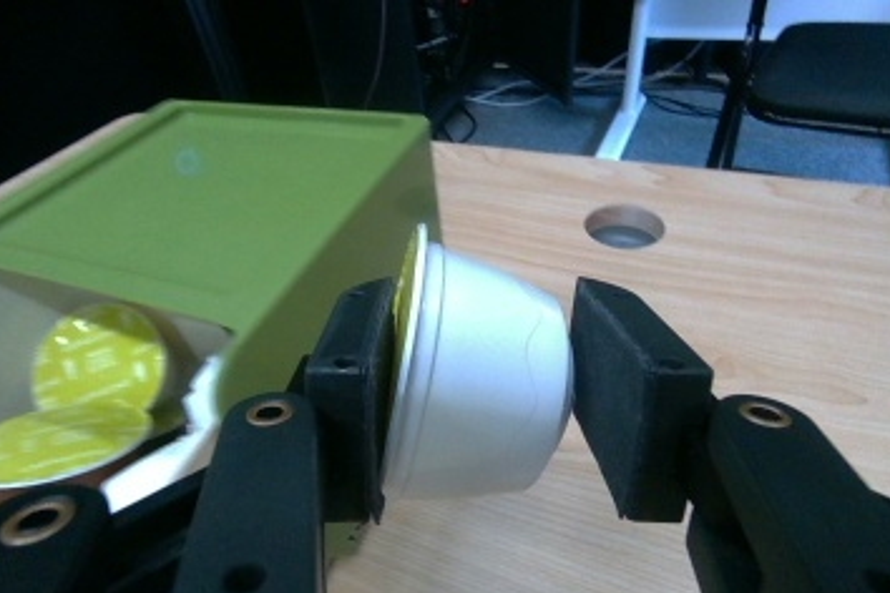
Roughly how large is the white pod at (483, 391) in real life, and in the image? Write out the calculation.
Real size ≈ 3.6 cm
Opposite edges: (468, 494), (501, 272)
Size in the image = √((501 - 468)² + (494 - 272)²) = 224 px
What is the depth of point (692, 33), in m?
1.548
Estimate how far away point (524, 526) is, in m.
0.219
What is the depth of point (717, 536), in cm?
6.7
